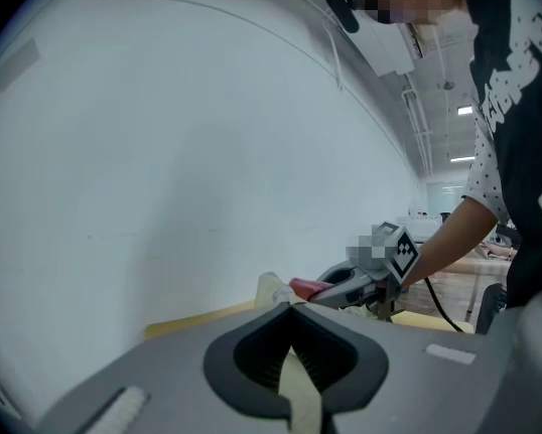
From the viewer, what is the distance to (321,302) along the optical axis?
0.203 metres

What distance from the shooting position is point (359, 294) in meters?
0.184

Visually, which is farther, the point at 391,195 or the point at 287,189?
the point at 391,195

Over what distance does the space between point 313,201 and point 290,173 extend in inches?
6.77

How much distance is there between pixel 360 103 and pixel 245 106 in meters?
1.287

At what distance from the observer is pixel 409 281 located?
176 millimetres

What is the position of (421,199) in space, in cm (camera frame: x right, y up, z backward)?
(465.5, 61.8, -341.9)

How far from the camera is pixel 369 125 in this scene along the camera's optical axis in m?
1.169

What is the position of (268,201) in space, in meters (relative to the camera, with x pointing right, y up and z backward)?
(-0.009, 0.055, -0.546)

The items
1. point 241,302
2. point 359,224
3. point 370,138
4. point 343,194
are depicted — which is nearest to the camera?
point 241,302

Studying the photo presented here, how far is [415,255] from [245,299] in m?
0.493

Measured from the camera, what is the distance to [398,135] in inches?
78.93

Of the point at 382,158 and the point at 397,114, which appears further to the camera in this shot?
the point at 397,114

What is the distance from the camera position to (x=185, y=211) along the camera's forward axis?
15.70 inches

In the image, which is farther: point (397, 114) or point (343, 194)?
point (397, 114)

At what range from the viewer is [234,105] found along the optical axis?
48.4cm

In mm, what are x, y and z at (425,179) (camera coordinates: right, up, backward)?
(4961, 1322, -3438)

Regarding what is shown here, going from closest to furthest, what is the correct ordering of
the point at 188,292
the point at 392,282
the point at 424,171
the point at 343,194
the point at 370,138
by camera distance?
the point at 392,282, the point at 188,292, the point at 343,194, the point at 370,138, the point at 424,171

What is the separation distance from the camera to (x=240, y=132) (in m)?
0.496

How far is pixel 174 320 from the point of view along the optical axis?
1.137 ft

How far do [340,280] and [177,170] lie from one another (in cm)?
47.9

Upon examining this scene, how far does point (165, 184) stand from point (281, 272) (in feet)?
1.577

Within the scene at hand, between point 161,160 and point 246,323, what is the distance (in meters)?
0.459
